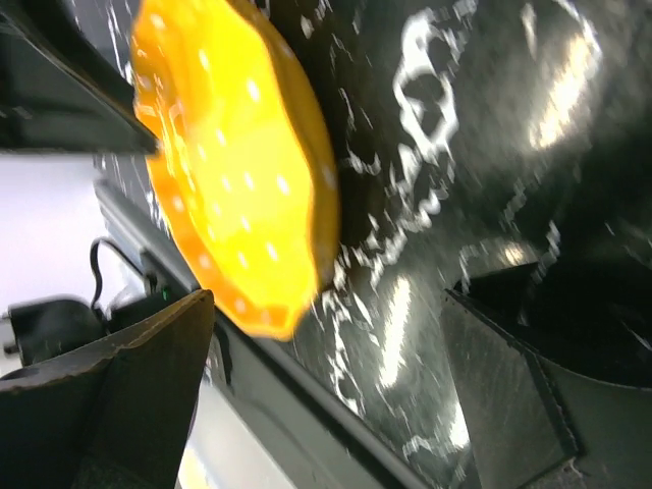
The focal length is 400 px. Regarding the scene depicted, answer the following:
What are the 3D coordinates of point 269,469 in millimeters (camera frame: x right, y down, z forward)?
(-61, 222, 399)

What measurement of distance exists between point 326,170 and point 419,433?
134 mm

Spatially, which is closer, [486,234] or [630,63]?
[630,63]

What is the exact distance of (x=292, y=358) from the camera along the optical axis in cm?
27.7

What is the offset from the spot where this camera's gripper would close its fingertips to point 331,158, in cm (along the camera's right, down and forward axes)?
(0.2, -5.6, 1.5)

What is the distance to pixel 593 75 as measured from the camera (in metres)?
0.094

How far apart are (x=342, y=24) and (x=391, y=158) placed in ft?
0.171

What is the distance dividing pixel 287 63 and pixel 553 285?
12.2cm

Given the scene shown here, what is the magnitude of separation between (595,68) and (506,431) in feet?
0.292

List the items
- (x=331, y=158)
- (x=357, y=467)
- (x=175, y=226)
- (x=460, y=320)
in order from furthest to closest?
(x=175, y=226) > (x=357, y=467) > (x=331, y=158) > (x=460, y=320)

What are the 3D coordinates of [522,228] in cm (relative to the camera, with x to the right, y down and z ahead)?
(5.8, -0.6, 12.1)

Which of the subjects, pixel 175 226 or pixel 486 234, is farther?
pixel 175 226

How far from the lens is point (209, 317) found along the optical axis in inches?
5.75

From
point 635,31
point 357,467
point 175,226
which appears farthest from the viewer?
point 175,226

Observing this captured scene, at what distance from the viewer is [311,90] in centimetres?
16.1

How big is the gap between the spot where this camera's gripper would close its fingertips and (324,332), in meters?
0.087

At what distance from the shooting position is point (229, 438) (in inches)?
18.97

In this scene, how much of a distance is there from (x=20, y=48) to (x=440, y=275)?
0.761 feet

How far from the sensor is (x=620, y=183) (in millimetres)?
97

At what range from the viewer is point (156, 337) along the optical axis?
0.102 metres

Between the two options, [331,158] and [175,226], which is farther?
[175,226]

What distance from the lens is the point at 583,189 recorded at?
10.4 centimetres

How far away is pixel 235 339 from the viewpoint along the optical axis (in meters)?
0.347

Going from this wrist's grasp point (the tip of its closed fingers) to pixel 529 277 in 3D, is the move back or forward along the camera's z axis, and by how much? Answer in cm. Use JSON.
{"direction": "back", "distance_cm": 2.5}

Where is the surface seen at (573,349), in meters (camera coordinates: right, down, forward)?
(0.056, 0.023, 0.090)

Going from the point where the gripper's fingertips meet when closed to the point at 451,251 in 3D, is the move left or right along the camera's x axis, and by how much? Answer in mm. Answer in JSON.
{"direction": "right", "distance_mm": 45}

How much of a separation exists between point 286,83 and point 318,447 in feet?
0.815
